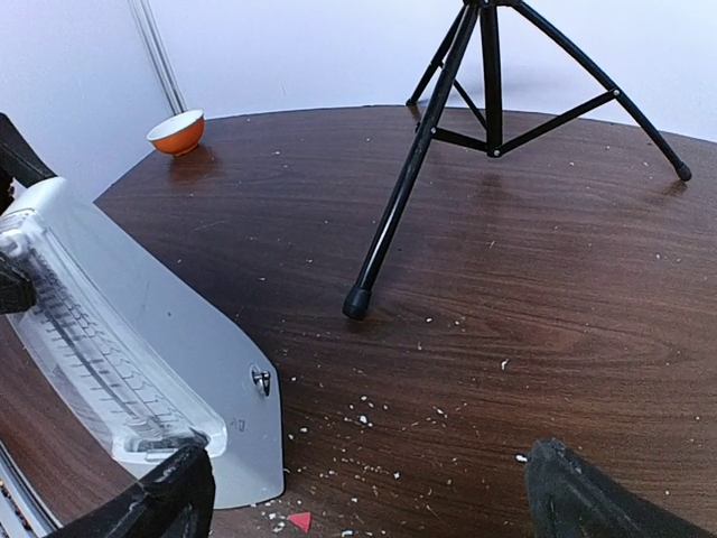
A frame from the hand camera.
i need the depth for pixel (222, 399)
(A) 108 mm
(B) 179 mm
Answer: B
Please report the distance between the lens and pixel (493, 311).
(A) 278 mm
(B) 141 mm
Answer: A
the depth at the white pyramid metronome at (147, 371)?
(A) 142 mm
(B) 79 mm
Answer: A
distance from camera to pixel (129, 290)?
(A) 140 mm
(B) 94 mm
(C) 63 mm
Answer: A
For this image, determine the depth of pixel (551, 511).
(A) 75 mm
(B) 125 mm
Answer: A
